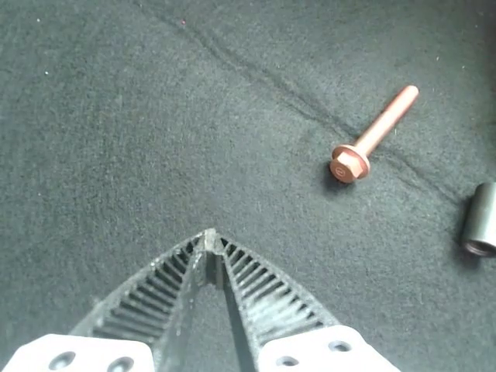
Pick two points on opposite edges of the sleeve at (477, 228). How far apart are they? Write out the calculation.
Physical size: about 3.4 cm
Opposite edges: (477, 186), (477, 255)
Size in the image = 255 - 186 = 69 px
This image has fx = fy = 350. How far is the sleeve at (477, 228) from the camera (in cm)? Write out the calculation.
Depth = focal length * physical size / size in the image = 350 * 3.4 / 69 = 17.2 cm
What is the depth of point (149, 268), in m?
0.098
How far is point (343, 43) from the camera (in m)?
0.201
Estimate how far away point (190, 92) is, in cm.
18.1
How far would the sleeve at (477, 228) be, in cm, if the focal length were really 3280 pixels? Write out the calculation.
Depth = focal length * physical size / size in the image = 3280 * 3.4 / 69 = 161.6 cm
